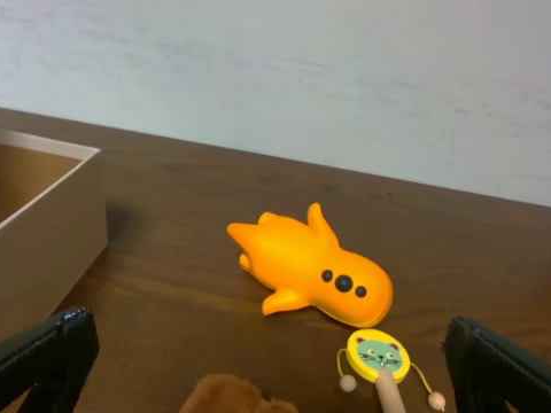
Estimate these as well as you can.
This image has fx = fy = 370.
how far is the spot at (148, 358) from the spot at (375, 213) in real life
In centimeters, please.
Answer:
Looks like 35 cm.
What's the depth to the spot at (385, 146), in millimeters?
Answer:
609 mm, roughly.
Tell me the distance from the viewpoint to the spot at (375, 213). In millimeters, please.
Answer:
Maybe 515 mm.
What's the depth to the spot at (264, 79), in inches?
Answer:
I'd estimate 22 in.
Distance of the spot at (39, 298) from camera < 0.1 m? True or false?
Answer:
false
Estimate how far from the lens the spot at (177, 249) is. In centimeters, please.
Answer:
I'd say 38 cm.
